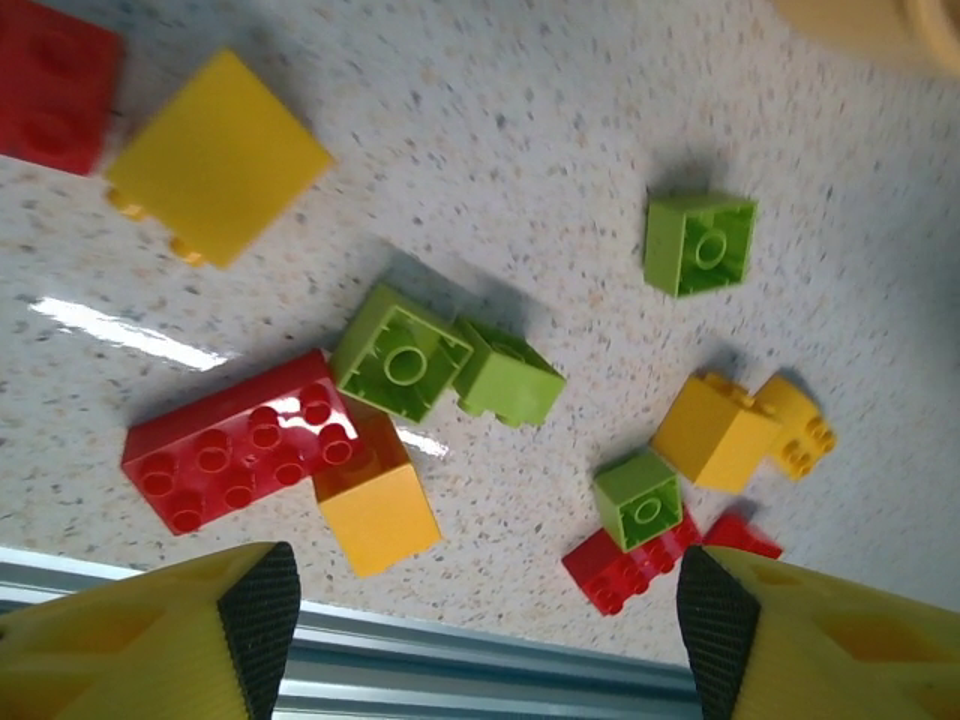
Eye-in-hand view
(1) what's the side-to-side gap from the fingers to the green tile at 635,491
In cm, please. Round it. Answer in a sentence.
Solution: Lining my fingers up with the green tile at 635,491 takes a sideways move of 6 cm right.
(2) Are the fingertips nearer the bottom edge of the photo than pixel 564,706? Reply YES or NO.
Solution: NO.
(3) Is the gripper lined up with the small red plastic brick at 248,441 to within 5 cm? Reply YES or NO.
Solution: NO.
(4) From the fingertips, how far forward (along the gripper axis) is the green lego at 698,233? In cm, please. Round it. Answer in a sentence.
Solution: The fingertips would draw even with the green lego at 698,233 after a forward move of 13 cm.
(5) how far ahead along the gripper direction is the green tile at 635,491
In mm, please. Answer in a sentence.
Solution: Along where the gripper points, the separation between its tips and the green tile at 635,491 is 130 mm.
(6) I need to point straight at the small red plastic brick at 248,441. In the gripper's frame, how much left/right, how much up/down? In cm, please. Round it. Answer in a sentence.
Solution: The in-plane displacement from the gripper axis to the small red plastic brick at 248,441 amounts to 7 cm left and 3 cm down.
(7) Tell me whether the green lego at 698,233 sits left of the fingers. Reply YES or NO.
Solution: NO.
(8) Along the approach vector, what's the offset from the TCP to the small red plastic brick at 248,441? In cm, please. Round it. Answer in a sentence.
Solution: The forward distance from the fingertips along the tool axis to the small red plastic brick at 248,441 is 7 cm.
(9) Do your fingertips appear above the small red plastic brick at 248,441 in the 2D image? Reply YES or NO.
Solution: NO.
